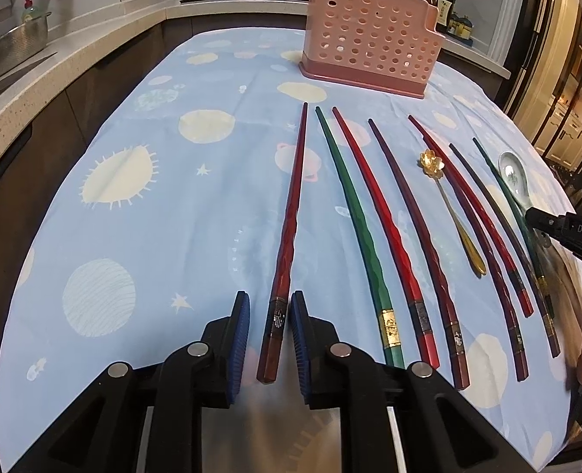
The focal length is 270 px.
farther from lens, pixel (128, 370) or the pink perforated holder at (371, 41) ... The pink perforated holder at (371, 41).
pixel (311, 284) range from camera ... 13.7 centimetres.
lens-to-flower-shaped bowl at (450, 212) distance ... 18.3 centimetres.
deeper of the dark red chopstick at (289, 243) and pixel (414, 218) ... Pixel (414, 218).
